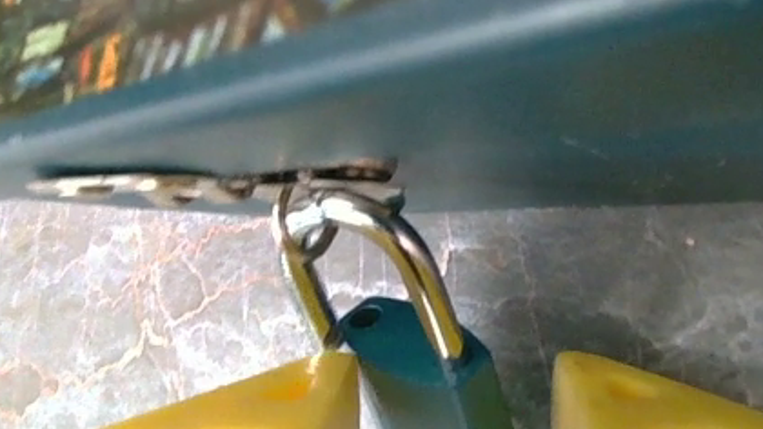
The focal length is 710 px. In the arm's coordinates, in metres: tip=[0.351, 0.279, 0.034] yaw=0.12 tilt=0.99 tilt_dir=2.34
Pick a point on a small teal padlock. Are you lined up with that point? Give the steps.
Small teal padlock: at (431, 386)
Spot straight below the gripper: (458, 385)
Error right in the picture ≈ 0.005 m, after correcting for the viewing angle (in raw pixels, the point is left of the landing spot)
Error up in the picture ≈ 0.000 m
Picture right, in the arm's axes = (cos(yaw), sin(yaw)) = (cos(0.12), sin(0.12)) = (0.993, 0.120)
Picture up, in the arm's axes = (-sin(yaw), cos(yaw)) = (-0.120, 0.993)
Move = error right × picture right + error up × picture up = 0.005 × (0.993, 0.120) + 0.000 × (-0.120, 0.993) = (0.005, 0.001) m
New position = tip + move = (0.351, 0.279) + (0.005, 0.001) = (0.356, 0.280) m
Distance to move = √(0.005² + 0.001²) = 0.005 m
Lined up (within 0.02 m)? 0.005 < 0.02, so yes
